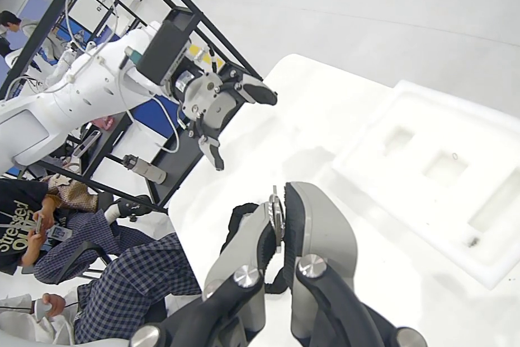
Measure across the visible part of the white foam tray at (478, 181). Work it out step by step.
Actual size ≈ 20.6 cm
Edge pixels: (414, 231), (504, 113)
Size in the image = sqrt((504 - 414)^2 + (231 - 113)^2) = 148 px
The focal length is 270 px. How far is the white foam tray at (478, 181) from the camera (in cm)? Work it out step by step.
Distance from the camera = focal length * actual size / size in the image = 270 * 20.6 / 148 = 37.6 cm
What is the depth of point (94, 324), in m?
0.806
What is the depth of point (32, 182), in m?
1.322
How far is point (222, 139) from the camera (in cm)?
79.5
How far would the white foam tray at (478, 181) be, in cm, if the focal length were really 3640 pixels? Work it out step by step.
Distance from the camera = focal length * actual size / size in the image = 3640 * 20.6 / 148 = 506.6 cm
